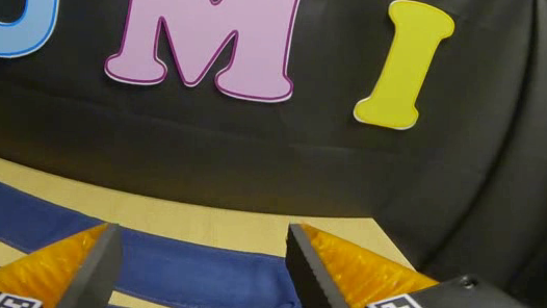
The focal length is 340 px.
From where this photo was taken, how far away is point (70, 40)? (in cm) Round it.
49 centimeters

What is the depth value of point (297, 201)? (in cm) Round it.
74 centimeters

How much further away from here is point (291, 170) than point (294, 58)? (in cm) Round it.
11 centimeters

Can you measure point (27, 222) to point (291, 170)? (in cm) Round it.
53 centimeters

